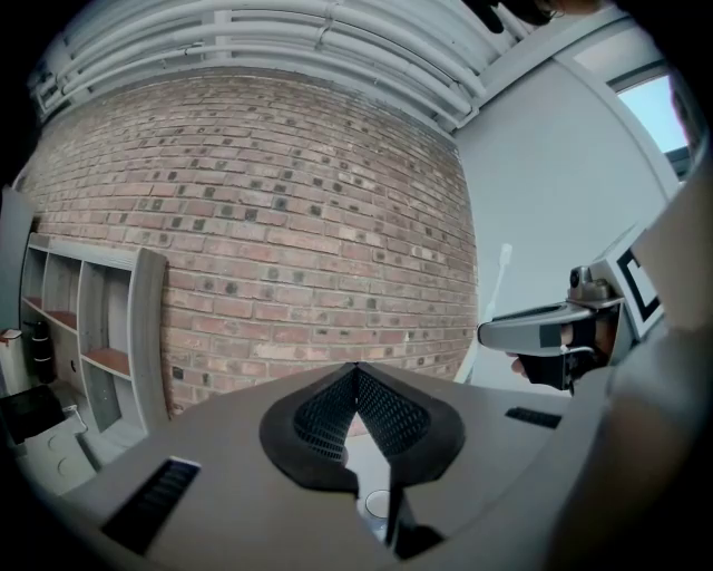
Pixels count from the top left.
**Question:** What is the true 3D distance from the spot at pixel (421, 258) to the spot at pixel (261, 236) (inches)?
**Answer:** It comes to 24.4 inches.

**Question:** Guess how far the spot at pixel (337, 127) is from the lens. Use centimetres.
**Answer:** Its depth is about 60.8 centimetres.

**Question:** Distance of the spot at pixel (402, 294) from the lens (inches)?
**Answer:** It's roughly 25.2 inches from the lens.

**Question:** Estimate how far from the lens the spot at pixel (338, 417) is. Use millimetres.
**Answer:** Maybe 77 millimetres.

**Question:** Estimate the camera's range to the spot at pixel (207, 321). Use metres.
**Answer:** The depth is 0.389 metres.

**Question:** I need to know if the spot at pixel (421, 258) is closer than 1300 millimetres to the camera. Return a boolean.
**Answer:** True

